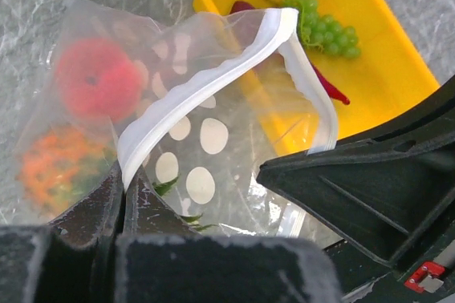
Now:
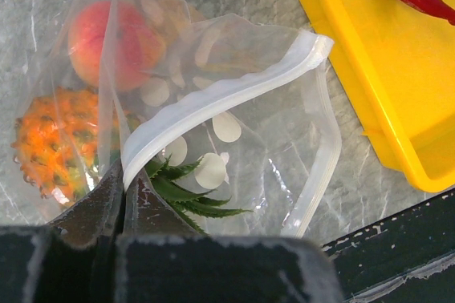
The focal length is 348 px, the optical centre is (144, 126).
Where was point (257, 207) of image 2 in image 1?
hidden
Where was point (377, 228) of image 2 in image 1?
hidden
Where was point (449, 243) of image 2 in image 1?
[365, 274]
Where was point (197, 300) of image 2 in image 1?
on the gripper
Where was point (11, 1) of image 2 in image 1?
[27, 80]
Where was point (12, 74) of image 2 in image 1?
[23, 134]
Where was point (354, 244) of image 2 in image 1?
hidden
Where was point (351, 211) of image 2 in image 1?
hidden
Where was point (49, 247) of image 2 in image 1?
on the gripper
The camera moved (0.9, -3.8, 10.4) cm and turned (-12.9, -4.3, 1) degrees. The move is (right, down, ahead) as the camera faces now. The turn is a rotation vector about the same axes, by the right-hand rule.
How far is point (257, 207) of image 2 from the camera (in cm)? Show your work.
In image 1: hidden, so can't triangulate
Depth by eye ≈ 36.4 cm
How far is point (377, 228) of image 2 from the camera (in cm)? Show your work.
In image 1: hidden, so can't triangulate
Depth by eye ≈ 37.0 cm
